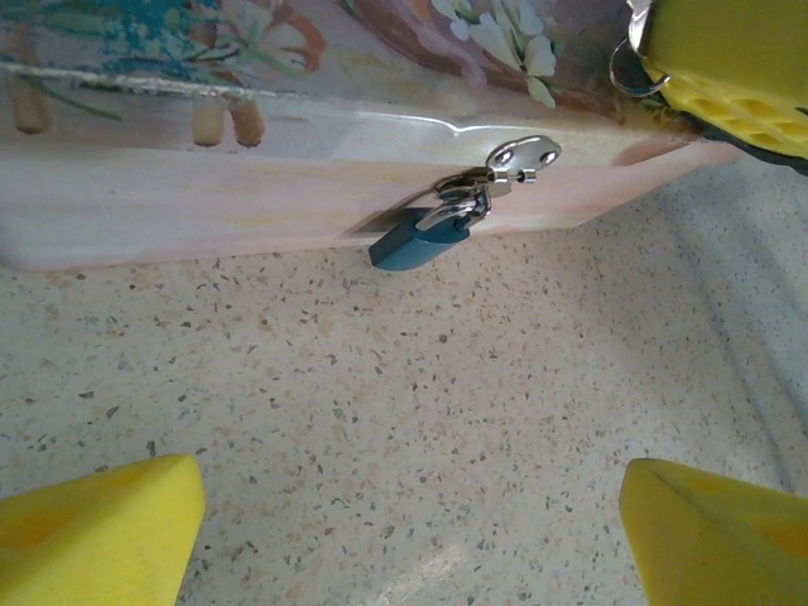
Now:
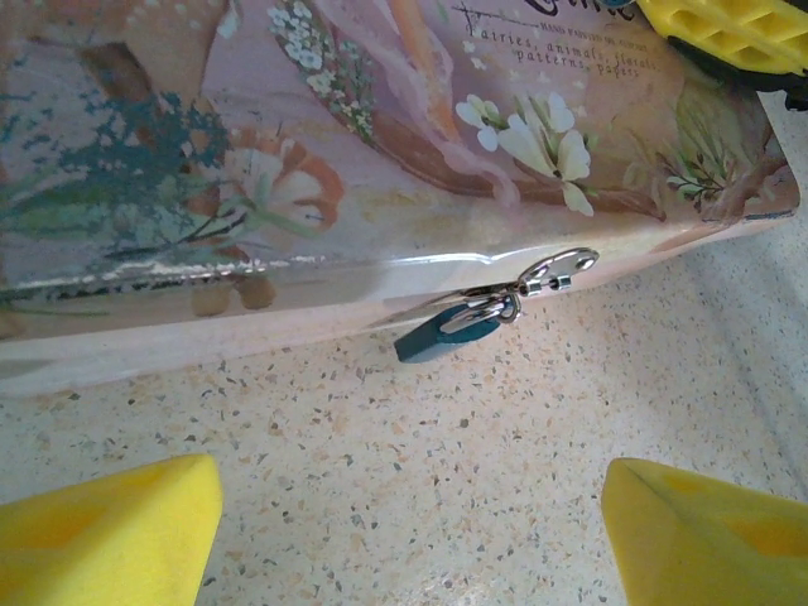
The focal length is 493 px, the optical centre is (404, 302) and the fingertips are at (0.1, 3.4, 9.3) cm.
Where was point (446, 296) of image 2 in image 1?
[420, 195]
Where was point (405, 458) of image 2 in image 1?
[386, 364]
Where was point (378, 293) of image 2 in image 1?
[354, 149]
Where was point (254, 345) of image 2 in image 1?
[247, 235]
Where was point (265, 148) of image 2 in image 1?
[258, 1]
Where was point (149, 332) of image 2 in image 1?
[154, 177]
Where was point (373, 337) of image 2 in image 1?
[358, 252]
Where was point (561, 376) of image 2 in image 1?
[538, 307]
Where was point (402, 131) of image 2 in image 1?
[380, 9]
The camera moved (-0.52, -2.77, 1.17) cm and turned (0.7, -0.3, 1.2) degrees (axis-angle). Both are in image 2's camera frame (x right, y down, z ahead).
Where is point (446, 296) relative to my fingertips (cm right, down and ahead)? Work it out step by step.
Match in image 1: (420, 195)
Lens distortion: small
With the camera's turn undone = (420, 195) rotated by (-0.7, 0.3, -1.2) degrees = (420, 201)
Parallax in y = 201 - 296 = -95 px
Pixels from centre = 201 - 302 = -101 px
Depth = (focal length * move down - pixels from centre * move ahead) / parallax = (493 * (-2.77) - (-101) * 1.17) / (-95) = (-1365.61 - (-118.17)) / (-95) = -1247.44 / (-95) = 13.1 cm
Right of the camera = (x - centre x) * depth / focal length = (446 - 404) * 13.1 / 493 = 1.1 cm
Down from the camera = (y - centre y) * depth / focal length = (296 - 302) * 13.1 / 493 = -0.2 cm
Offset = (right, down, depth) - fingertips = (1.1, -0.2, 13.1) - (0.1, 3.4, 9.3) = (1.0, -3.6, 3.8) cm
Between the fingers? no
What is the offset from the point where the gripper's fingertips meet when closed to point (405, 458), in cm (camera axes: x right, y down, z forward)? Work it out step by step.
Match in image 1: (386, 364)
Lens distortion: small
With the camera's turn undone = (386, 364) rotated by (-0.7, 0.3, -1.2) degrees = (390, 370)
Parallax in y = 370 - 458 = -88 px
Pixels from centre = 370 - 302 = 68 px
Depth = (focal length * move down - pixels from centre * move ahead) / parallax = (493 * (-2.77) - 68 * 1.17) / (-88) = (-1365.61 - 79.56) / (-88) = -1445.17 / (-88) = 16.4 cm
Right of the camera = (x - centre x) * depth / focal length = (405 - 404) * 16.4 / 493 = 0.0 cm
Down from the camera = (y - centre y) * depth / focal length = (458 - 302) * 16.4 / 493 = 5.2 cm
Offset = (right, down, depth) - fingertips = (0.0, 5.2, 16.4) - (0.1, 3.4, 9.3) = (-0.1, 1.8, 7.1) cm
Between the fingers? no
